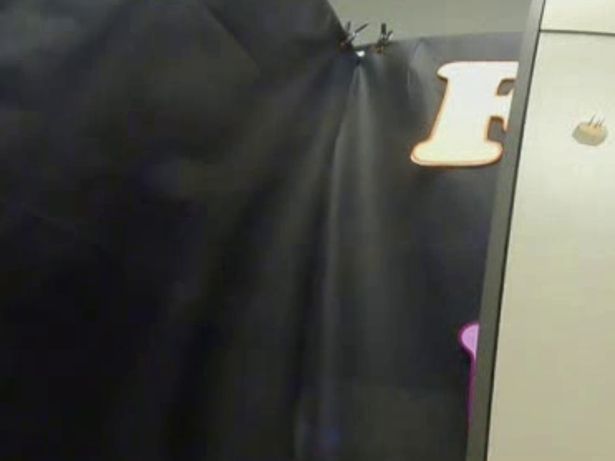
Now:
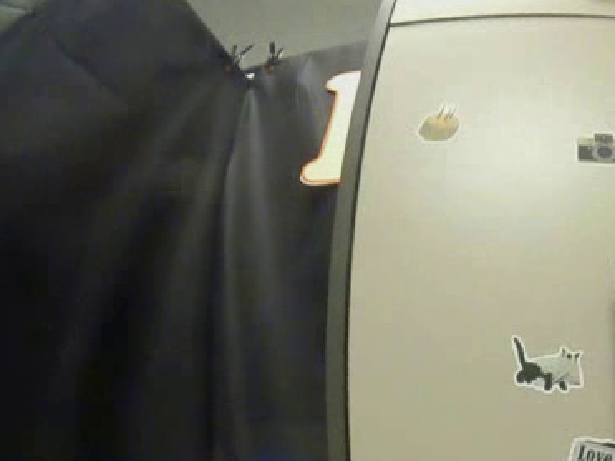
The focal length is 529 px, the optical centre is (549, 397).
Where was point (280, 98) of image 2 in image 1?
[390, 79]
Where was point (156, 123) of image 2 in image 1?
[278, 88]
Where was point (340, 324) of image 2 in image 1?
[495, 294]
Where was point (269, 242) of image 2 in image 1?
[373, 214]
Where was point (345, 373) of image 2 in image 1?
[495, 338]
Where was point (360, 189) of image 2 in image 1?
[518, 181]
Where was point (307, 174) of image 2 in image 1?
[418, 154]
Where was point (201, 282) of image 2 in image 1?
[304, 245]
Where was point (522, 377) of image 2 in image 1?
out of view
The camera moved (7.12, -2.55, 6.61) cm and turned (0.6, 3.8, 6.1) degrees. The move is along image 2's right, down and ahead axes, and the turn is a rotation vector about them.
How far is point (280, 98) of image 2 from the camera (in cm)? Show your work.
Same point in image 1: (390, 79)
Lens distortion: too large to triangulate
Depth by eye ≈ 79.1 cm
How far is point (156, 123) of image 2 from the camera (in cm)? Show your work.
Same point in image 1: (278, 88)
Lens distortion: too large to triangulate
Depth by eye ≈ 52.5 cm
